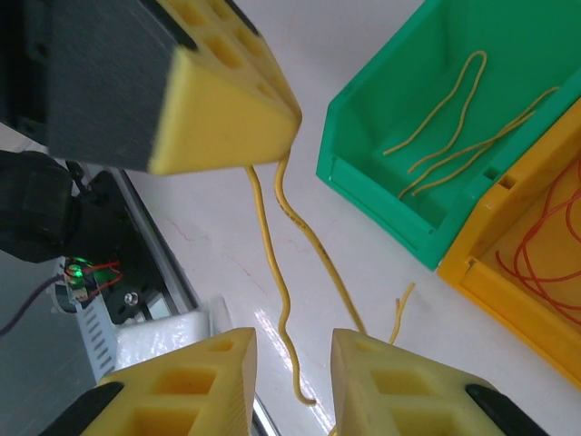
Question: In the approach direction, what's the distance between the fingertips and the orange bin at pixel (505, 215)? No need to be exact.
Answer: Around 5 inches to go.

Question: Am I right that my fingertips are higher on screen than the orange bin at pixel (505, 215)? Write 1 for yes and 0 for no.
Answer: 0.

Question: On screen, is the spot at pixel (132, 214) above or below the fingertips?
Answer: The spot at pixel (132, 214) appears above the fingertips in the picture.

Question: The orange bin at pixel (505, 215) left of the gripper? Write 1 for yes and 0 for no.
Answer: 0

